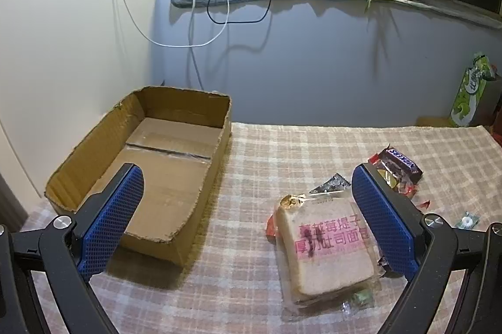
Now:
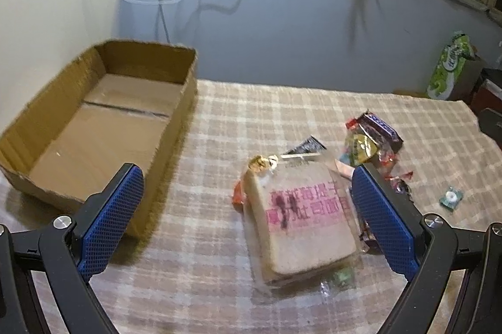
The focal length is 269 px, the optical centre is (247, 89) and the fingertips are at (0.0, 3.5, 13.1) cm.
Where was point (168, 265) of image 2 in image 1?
[208, 289]
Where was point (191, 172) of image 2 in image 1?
[228, 209]
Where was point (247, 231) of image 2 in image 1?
[278, 259]
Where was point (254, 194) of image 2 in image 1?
[285, 227]
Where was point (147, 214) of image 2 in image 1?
[190, 245]
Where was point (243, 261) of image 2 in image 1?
[274, 284]
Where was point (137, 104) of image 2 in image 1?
[176, 147]
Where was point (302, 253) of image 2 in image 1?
[326, 277]
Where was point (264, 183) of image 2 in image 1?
[293, 217]
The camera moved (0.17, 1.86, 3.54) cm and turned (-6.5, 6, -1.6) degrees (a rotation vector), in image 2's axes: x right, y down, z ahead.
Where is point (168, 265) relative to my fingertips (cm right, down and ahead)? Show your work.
Same point in image 1: (208, 289)
Lens distortion: too large to triangulate
Depth: about 18.2 cm
Right of the camera: about -6.6 cm
Down from the camera: about 14.7 cm
From the fingertips = (right, down, depth) - fingertips = (-6.6, 14.7, 18.2) - (0.0, 3.5, 13.1) = (-6.6, 11.2, 5.1) cm
Would the fingertips close on that exact spot? no
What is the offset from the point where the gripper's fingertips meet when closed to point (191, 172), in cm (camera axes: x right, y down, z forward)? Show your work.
Same point in image 1: (228, 209)
Lens distortion: small
With the camera's turn undone = (228, 209) rotated by (6.5, -6, 1.6) degrees = (198, 174)
Parallax in x = 198 - 191 = 7 px, too small to triangulate
Depth: about 27.4 cm
Right of the camera: about -6.0 cm
Down from the camera: about 8.9 cm
From the fingertips = (right, down, depth) - fingertips = (-6.0, 8.9, 27.4) - (0.0, 3.5, 13.1) = (-6.0, 5.4, 14.3) cm
Would the fingertips close on that exact spot? no
